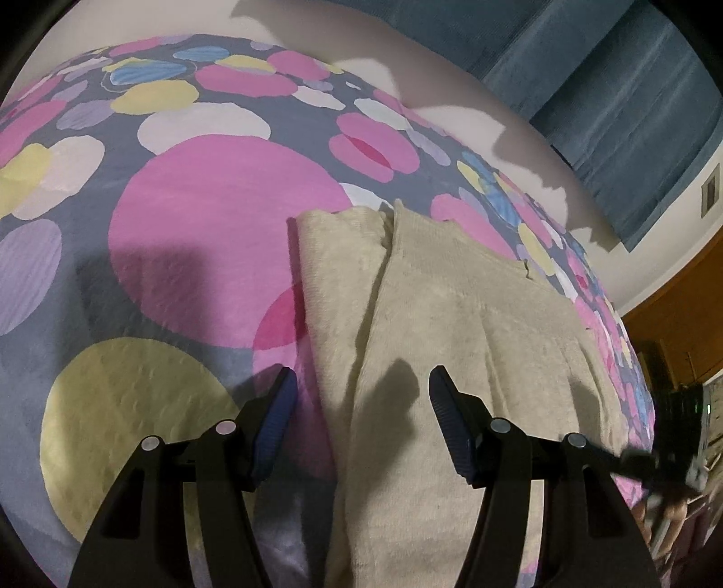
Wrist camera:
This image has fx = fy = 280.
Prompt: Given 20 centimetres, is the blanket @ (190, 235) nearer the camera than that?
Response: yes

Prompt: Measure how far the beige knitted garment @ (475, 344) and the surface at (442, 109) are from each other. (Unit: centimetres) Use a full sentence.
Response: Going straight from the beige knitted garment @ (475, 344) to the surface at (442, 109) covers 60.2 centimetres.

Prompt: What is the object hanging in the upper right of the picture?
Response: A curtain

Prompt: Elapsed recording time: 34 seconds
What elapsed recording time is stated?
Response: The stated elapsed recording time is 34 seconds.

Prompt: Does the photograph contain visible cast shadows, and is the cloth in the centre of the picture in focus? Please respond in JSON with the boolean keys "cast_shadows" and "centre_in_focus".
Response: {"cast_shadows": true, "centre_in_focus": true}

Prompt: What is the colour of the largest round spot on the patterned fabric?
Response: Pink

